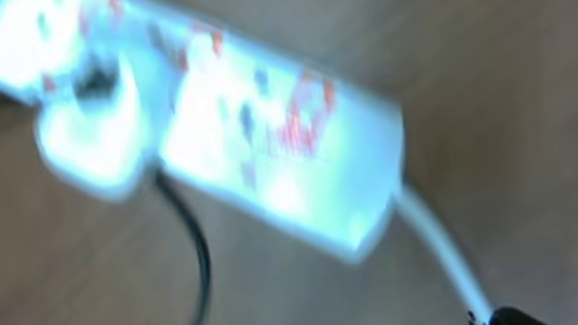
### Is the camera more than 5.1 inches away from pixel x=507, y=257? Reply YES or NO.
YES.

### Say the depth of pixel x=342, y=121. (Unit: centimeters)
23.8 centimeters.

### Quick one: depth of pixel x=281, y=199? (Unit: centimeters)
24.6 centimeters.

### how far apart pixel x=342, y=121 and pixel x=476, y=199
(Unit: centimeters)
7.5 centimeters.

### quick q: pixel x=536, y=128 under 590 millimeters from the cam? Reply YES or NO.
YES.

